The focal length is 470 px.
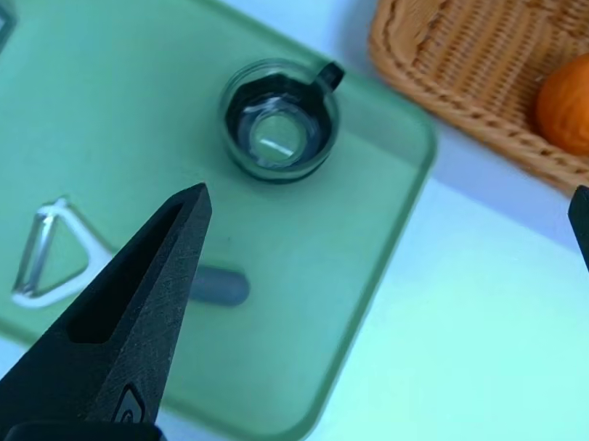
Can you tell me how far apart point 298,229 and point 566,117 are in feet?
0.66

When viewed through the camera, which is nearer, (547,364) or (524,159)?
(524,159)

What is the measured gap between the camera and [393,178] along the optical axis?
1.146 ft

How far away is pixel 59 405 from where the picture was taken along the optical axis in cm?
6.6

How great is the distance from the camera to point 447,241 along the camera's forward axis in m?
0.35

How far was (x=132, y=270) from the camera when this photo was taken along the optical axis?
0.302 ft

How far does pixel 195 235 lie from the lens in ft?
0.37

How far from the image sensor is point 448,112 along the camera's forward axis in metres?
0.27

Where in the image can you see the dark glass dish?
(280,121)

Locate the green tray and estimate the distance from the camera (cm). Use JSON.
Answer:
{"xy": [315, 262], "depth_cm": 33.6}

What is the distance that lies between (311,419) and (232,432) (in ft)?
0.17

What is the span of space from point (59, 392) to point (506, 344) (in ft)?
1.10

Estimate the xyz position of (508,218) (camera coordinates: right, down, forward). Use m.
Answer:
(0.167, -0.001, 0.351)

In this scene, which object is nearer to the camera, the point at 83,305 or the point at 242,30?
the point at 83,305

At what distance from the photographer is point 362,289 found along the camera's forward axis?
335 mm

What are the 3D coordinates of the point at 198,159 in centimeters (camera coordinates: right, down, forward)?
(-6.6, -4.3, 34.3)

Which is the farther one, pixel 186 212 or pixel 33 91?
pixel 33 91

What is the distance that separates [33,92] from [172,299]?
0.31 meters

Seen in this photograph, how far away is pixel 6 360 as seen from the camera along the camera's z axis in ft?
1.04

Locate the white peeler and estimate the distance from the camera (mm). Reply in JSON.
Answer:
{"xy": [50, 259], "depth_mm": 327}
